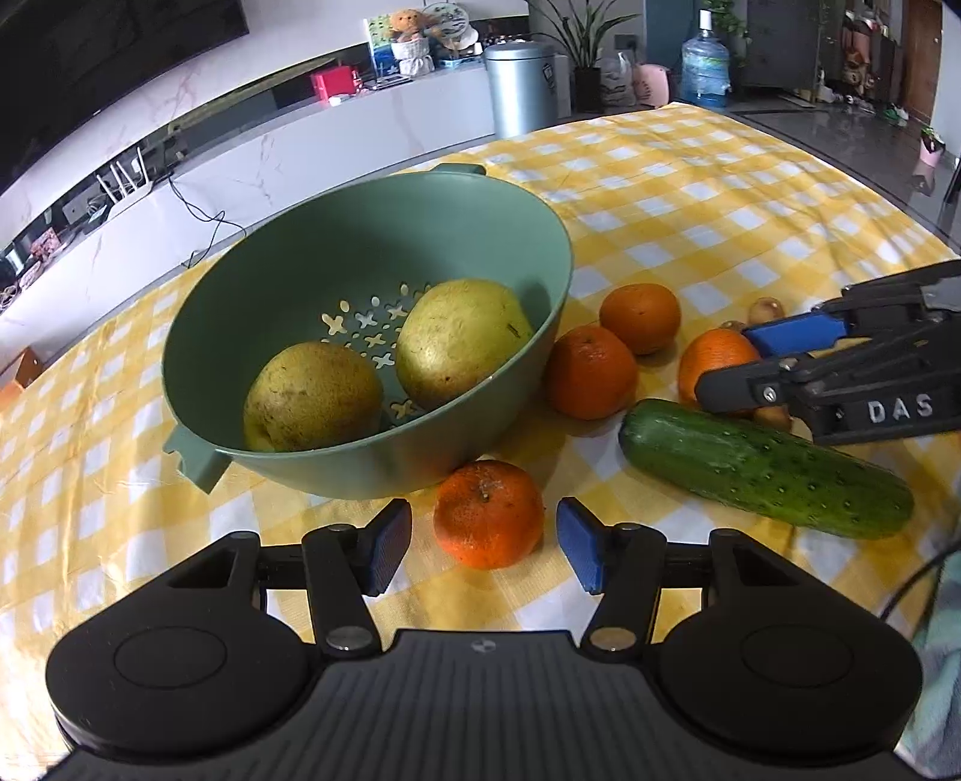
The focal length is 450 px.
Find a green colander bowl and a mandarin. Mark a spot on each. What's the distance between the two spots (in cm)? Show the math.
Green colander bowl: at (253, 289), depth ≈ 23.6 cm
Mandarin: at (488, 514), depth ≈ 15.9 cm
Offset in the image plane ≈ 17.5 cm
Depth offset = 23.6 − 15.9 = 7.7 cm
Total distance = √(offset in the image plane² + depth offset²) = √(17.5² + 7.7²) = 19.1 cm
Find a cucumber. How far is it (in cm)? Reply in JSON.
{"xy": [763, 466], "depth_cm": 15.4}
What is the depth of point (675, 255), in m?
0.297
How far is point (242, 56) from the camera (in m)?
1.094
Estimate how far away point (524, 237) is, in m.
0.221
